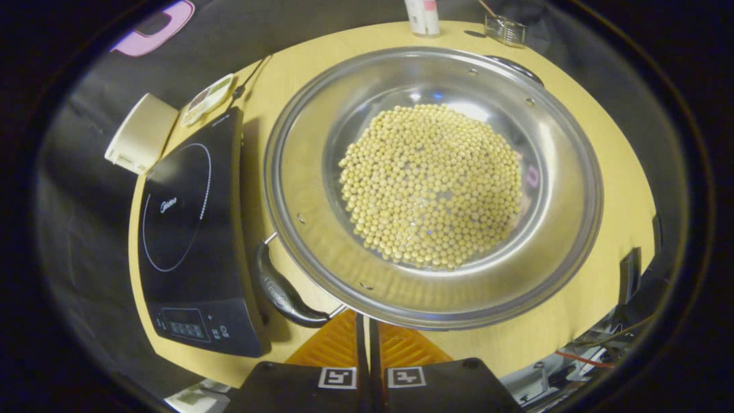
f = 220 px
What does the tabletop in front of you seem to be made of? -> Light wood or wood laminate
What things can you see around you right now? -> I can see a pan of round, pale yellow beans, a black cooktop, a white container, a small wire holder and my gripper, all around a light wooden table.
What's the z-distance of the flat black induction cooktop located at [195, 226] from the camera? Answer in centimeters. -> 18.7 cm
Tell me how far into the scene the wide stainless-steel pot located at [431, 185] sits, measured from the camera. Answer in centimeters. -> 20.8 cm
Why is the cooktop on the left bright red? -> The cooktop on the left isn't red; it's black.
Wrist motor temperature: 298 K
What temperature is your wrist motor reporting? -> My wrist motor is reporting 298 K.
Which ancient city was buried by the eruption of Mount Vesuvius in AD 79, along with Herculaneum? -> Pompeii
